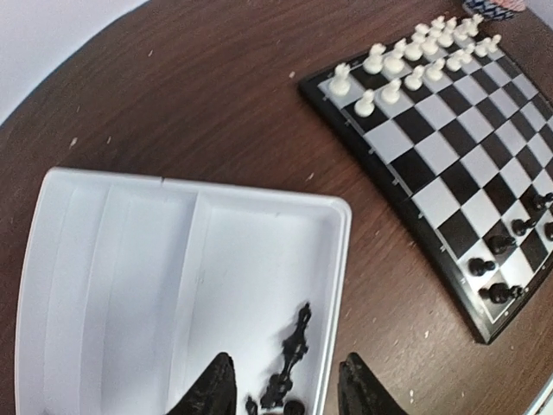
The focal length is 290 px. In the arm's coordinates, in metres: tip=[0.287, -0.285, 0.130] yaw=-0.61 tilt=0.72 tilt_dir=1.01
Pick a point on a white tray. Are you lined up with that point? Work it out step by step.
White tray: pixel (152, 276)
Spot straight below the gripper: (292, 334)
Offset right in the picture ≈ -0.115 m
Offset up in the picture ≈ 0.039 m
Picture right, in the arm's axes = (cos(yaw), sin(yaw)) = (cos(-0.61), sin(-0.61)) = (0.820, -0.573)
Picture up, in the arm's axes = (-sin(yaw), cos(yaw)) = (0.573, 0.820)
Move = offset right × picture right + offset up × picture up = -0.115 × (0.820, -0.573) + 0.039 × (0.573, 0.820) = (-0.072, 0.098) m
New position = tip + move = (0.287, -0.285) + (-0.072, 0.098) = (0.215, -0.187) m
Length of the move = √((-0.072)² + 0.098²) = 0.122 m
Lined up (within 0.02 m)? 0.122 ≥ 0.02, so no
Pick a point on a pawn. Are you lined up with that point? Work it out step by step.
Pawn: pixel (364, 107)
Spot straight below the gripper: (292, 334)
Offset right in the picture ≈ 0.061 m
Offset up in the picture ≈ 0.178 m
Picture right, in the arm's axes = (cos(yaw), sin(yaw)) = (cos(-0.61), sin(-0.61)) = (0.820, -0.573)
Picture up, in the arm's axes = (-sin(yaw), cos(yaw)) = (0.573, 0.820)
Move = offset right × picture right + offset up × picture up = 0.061 × (0.820, -0.573) + 0.178 × (0.573, 0.820) = (0.152, 0.111) m
New position = tip + move = (0.287, -0.285) + (0.152, 0.111) = (0.439, -0.174) m
Length of the move = √(0.152² + 0.111²) = 0.188 m
Lined up (within 0.02 m)? 0.188 ≥ 0.02, so no
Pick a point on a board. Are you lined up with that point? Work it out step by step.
Board: pixel (458, 155)
Spot straight below the gripper: (292, 334)
Offset right in the picture ≈ 0.147 m
Offset up in the picture ≈ 0.141 m
Picture right, in the arm's axes = (cos(yaw), sin(yaw)) = (cos(-0.61), sin(-0.61)) = (0.820, -0.573)
Picture up, in the arm's axes = (-sin(yaw), cos(yaw)) = (0.573, 0.820)
Move = offset right × picture right + offset up × picture up = 0.147 × (0.820, -0.573) + 0.141 × (0.573, 0.820) = (0.201, 0.031) m
New position = tip + move = (0.287, -0.285) + (0.201, 0.031) = (0.488, -0.254) m
Length of the move = √(0.201² + 0.031²) = 0.203 m
Lined up (within 0.02 m)? 0.203 ≥ 0.02, so no
